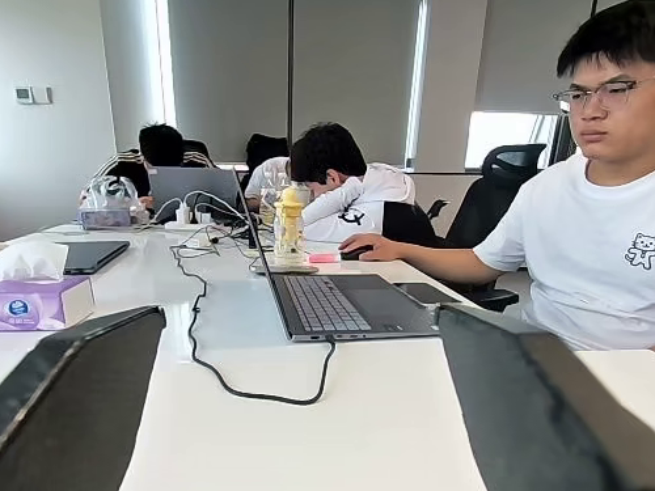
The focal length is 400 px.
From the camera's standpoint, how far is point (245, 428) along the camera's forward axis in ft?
1.144

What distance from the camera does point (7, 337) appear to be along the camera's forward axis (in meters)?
0.520

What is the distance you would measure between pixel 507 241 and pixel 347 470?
821 millimetres

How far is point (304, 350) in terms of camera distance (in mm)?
511

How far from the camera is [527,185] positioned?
37.94 inches

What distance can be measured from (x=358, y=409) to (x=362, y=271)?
21.54 inches

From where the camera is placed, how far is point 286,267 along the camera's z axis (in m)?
0.914

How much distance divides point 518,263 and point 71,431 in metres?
1.062

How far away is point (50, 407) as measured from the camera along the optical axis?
0.056m

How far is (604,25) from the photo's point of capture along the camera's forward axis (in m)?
0.731

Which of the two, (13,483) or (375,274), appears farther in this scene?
(375,274)

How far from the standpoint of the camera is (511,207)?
0.991m

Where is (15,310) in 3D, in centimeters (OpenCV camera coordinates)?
(-44.8, 9.3, 54.2)

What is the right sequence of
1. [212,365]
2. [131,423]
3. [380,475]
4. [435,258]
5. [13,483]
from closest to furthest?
[13,483] < [131,423] < [380,475] < [212,365] < [435,258]

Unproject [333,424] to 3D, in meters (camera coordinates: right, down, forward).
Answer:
(0.006, 0.170, 0.361)

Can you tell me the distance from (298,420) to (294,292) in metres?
0.373

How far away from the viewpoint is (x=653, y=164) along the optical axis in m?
0.735

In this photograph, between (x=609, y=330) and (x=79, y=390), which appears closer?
(x=79, y=390)

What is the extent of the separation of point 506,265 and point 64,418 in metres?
1.065

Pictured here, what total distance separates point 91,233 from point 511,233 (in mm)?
1275

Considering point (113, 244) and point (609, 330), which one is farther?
point (113, 244)

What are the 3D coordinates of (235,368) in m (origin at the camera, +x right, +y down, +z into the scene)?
(-0.110, 0.147, 0.457)

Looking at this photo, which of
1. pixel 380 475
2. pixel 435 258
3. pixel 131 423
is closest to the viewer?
pixel 131 423
